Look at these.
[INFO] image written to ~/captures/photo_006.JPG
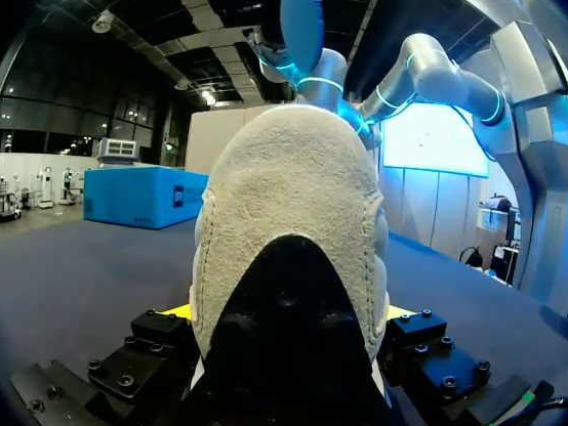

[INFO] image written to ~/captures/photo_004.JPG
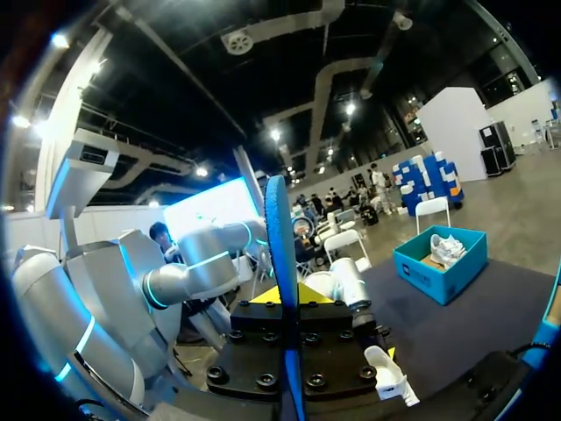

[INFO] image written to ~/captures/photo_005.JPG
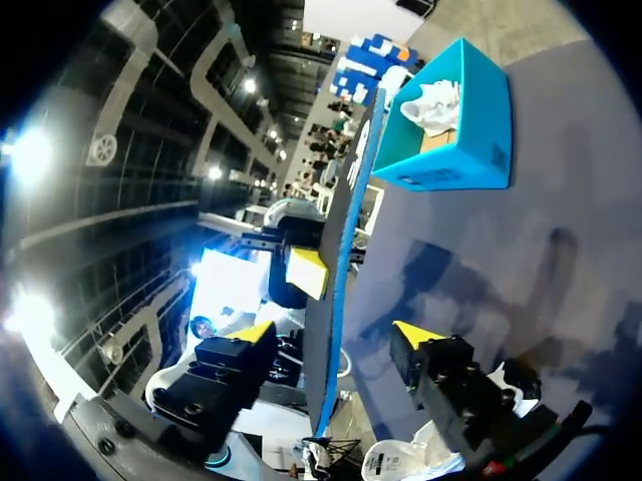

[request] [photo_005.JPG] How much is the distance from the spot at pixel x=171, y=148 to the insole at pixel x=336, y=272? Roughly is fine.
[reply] The spot at pixel x=171, y=148 and the insole at pixel x=336, y=272 sit about 5832 millimeters from each other.
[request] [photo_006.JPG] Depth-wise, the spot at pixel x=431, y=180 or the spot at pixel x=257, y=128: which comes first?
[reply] Of the spot at pixel x=431, y=180 and the spot at pixel x=257, y=128, the shallower in depth is the spot at pixel x=257, y=128.
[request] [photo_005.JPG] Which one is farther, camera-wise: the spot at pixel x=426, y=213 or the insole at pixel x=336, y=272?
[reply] Of the spot at pixel x=426, y=213 and the insole at pixel x=336, y=272, the one farther from the camera is the spot at pixel x=426, y=213.
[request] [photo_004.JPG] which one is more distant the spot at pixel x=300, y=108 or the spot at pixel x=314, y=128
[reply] Of the spot at pixel x=300, y=108 and the spot at pixel x=314, y=128, the camera is farther from the spot at pixel x=314, y=128.
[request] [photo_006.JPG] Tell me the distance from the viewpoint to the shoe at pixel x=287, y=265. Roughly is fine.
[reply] The shoe at pixel x=287, y=265 is at a depth of 58 millimeters.
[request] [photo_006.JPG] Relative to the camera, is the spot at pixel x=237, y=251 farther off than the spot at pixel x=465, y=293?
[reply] No
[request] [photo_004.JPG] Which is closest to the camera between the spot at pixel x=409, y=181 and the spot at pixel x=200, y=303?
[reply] Of the spot at pixel x=409, y=181 and the spot at pixel x=200, y=303, the shallower in depth is the spot at pixel x=200, y=303.
